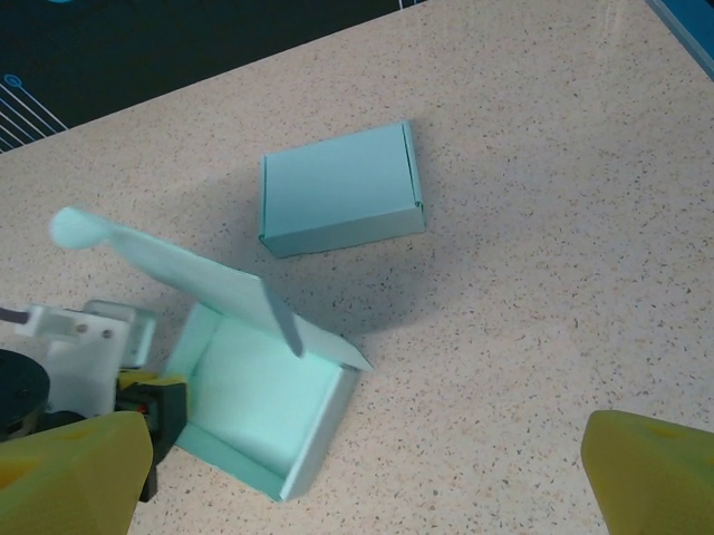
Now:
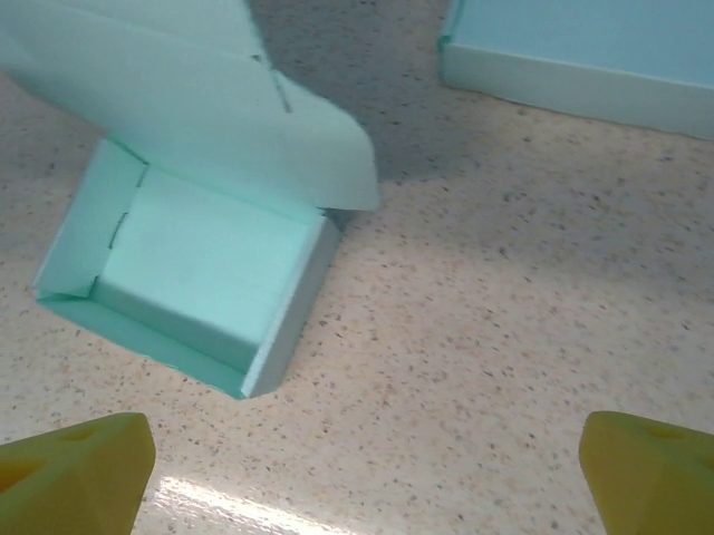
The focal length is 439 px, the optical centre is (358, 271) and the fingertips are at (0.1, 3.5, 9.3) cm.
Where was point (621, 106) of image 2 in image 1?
[370, 232]
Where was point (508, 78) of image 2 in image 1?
[306, 242]
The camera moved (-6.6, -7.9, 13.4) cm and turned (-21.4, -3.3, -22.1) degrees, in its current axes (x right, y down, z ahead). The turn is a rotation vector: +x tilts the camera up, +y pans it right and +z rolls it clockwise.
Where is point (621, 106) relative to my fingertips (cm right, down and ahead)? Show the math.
Match in image 1: (370, 232)
Lens distortion: small
Without the rotation = (370, 232) rotated by (21.4, 3.3, 22.1) degrees = (447, 70)
Disparity in x = 447 - 621 = -174 px
Pixels from centre = 447 - 358 = 89 px
Depth = (focal length · move right - pixels from centre · move ahead) / disparity = (439 · (-6.6) - 89 · 13.4) / (-174) = (-2897.4 - 1192.6) / (-174) = -4090 / (-174) = 23.5 cm
Right of the camera ≈ 14.3 cm
Down from the camera ≈ -9.0 cm
Offset = (right, down, depth) - fingertips = (14.3, -9.0, 23.5) - (0.1, 3.5, 9.3) = (14.2, -12.5, 14.2) cm
Is that point where the fingertips would close? no
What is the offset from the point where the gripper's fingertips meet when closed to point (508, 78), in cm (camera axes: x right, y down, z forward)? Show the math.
Match in image 1: (306, 242)
Lens distortion: small
Without the rotation = (306, 242) rotated by (21.4, 3.3, 22.1) degrees = (377, 54)
Disparity in x = 377 - 508 = -131 px
Pixels from centre = 377 - 358 = 19 px
Depth = (focal length · move right - pixels from centre · move ahead) / disparity = (439 · (-6.6) - 19 · 13.4) / (-131) = (-2897.4 - 254.6) / (-131) = -3152 / (-131) = 24.1 cm
Right of the camera ≈ 8.3 cm
Down from the camera ≈ -10.8 cm
Offset = (right, down, depth) - fingertips = (8.3, -10.8, 24.1) - (0.1, 3.5, 9.3) = (8.2, -14.3, 14.8) cm
Is that point where the fingertips would close? no
